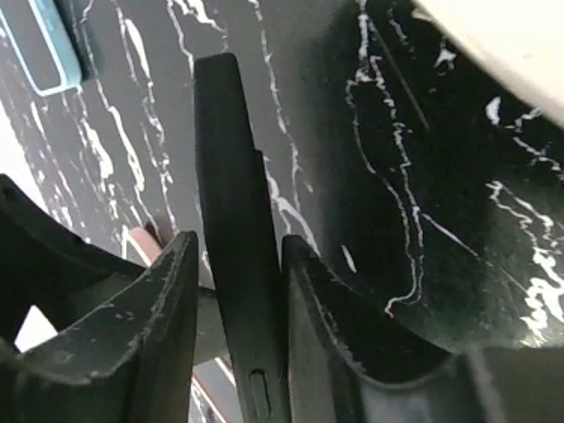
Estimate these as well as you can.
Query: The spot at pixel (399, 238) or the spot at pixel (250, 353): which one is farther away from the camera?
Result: The spot at pixel (399, 238) is the farther one.
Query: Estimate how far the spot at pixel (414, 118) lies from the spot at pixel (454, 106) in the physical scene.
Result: 1.3 centimeters
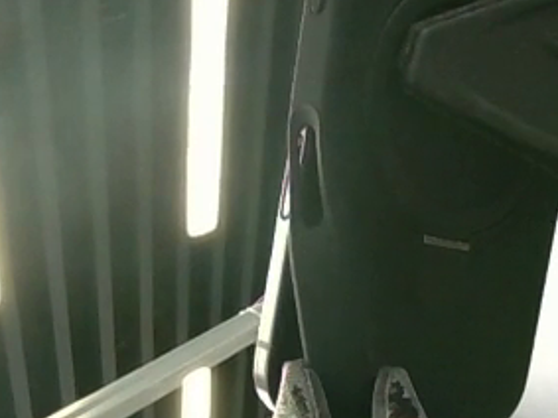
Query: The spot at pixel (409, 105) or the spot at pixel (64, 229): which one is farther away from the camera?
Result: The spot at pixel (64, 229) is the farther one.
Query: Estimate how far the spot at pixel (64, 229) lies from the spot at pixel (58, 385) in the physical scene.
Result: 54.3 centimeters
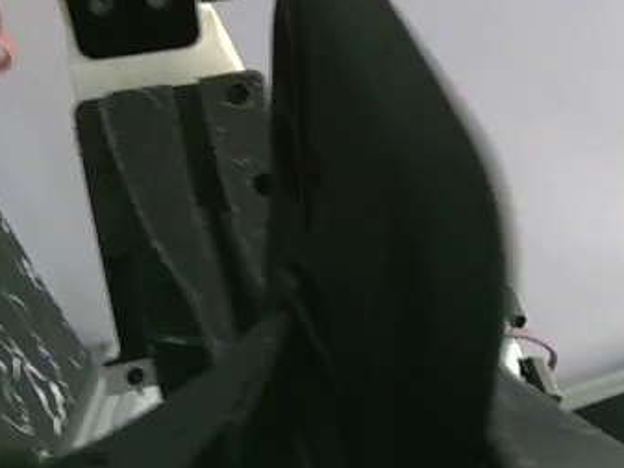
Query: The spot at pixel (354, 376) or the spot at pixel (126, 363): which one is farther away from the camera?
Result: The spot at pixel (126, 363) is the farther one.
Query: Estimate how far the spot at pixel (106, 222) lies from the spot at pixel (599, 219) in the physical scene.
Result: 76.6 centimeters
